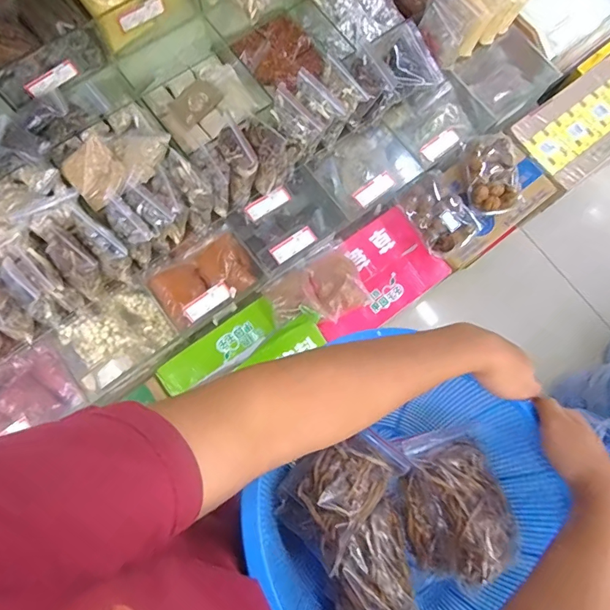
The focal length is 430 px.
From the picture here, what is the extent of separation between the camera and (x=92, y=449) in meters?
0.247

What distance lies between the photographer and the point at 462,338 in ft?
1.363

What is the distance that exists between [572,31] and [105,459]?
4.315 ft

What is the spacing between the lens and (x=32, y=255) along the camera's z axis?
75.3cm

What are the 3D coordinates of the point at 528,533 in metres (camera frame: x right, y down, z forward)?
(0.240, 0.245, 0.465)

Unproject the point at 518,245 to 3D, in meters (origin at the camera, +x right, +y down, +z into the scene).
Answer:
(1.012, -0.283, 2.055)

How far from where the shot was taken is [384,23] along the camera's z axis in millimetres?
960

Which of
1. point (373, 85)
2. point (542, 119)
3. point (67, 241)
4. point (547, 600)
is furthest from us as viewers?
point (542, 119)

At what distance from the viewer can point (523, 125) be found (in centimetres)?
101.9

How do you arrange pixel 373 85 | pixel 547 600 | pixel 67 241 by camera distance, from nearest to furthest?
pixel 547 600 < pixel 67 241 < pixel 373 85

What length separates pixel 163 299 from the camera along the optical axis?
85.4 cm

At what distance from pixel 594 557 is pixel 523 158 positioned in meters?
0.883

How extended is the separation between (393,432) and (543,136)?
855 millimetres

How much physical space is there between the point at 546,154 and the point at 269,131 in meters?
0.666

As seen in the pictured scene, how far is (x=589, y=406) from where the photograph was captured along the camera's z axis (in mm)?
1307

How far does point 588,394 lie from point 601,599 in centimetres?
117.7

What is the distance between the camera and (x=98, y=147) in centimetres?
81.3

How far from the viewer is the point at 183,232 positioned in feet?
2.819

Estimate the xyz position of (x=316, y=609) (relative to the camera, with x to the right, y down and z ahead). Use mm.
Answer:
(11, 297, 423)

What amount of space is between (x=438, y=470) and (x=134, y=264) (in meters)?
0.656

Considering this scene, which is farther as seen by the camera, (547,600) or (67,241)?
(67,241)

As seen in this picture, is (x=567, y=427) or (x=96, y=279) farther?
(x=96, y=279)

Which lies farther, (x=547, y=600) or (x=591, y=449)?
(x=591, y=449)
